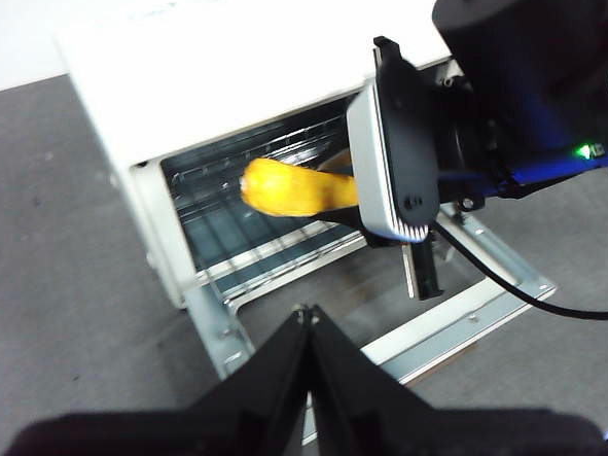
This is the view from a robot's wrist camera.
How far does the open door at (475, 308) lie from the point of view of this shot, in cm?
40.1cm or so.
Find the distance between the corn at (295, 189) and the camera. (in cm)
The depth is 27.6cm.
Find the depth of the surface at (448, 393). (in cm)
Its depth is about 39.4cm.
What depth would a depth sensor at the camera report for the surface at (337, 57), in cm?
Approximately 36.1cm.
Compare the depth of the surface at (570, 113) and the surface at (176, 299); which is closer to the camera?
The surface at (570, 113).
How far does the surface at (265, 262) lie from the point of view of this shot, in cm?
Its depth is about 43.9cm.
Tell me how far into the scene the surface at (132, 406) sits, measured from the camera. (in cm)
39.3cm or so.
